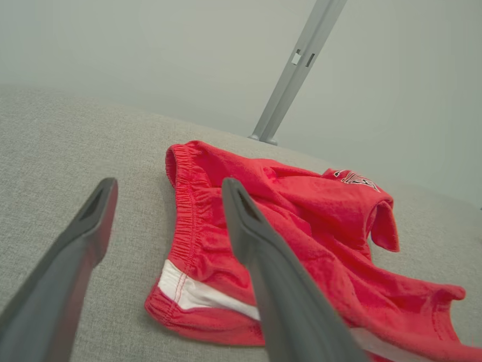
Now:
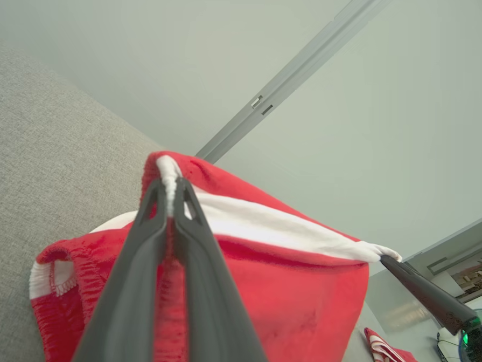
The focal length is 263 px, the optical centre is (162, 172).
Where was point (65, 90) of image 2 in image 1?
[127, 111]
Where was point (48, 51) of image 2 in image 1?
[99, 92]
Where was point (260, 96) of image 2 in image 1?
[298, 50]
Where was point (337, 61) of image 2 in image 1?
out of view
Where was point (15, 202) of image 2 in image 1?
[126, 191]
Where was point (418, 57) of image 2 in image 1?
out of view
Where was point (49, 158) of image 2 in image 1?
[136, 159]
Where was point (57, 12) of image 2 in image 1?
[96, 58]
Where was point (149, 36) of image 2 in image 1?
[175, 43]
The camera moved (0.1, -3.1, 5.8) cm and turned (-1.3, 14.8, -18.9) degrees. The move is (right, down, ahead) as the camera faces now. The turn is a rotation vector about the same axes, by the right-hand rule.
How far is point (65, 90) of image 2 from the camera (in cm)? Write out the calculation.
In image 1: (127, 111)
Lens distortion: small
With the camera's turn undone = (127, 111) rotated by (1.3, -14.8, 18.9) degrees = (80, 81)
Disparity in x = 80 - 65 = 15 px
Pixels from centre = 80 - 162 = -82 px
Depth = (focal length × move right - pixels from centre × move ahead) / disparity = (263 × 0.1 - (-82) × 5.8) / 15 = (26.3 - (-475.6)) / 15 = 501.9 / 15 = 33.5 cm
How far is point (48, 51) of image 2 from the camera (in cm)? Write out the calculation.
In image 1: (99, 92)
Lens distortion: small
With the camera's turn undone = (99, 92) rotated by (1.3, -14.8, 18.9) degrees = (56, 49)
Disparity in x = 56 - 48 = 8 px, too small to triangulate
Depth by eye ≈ 60.4 cm
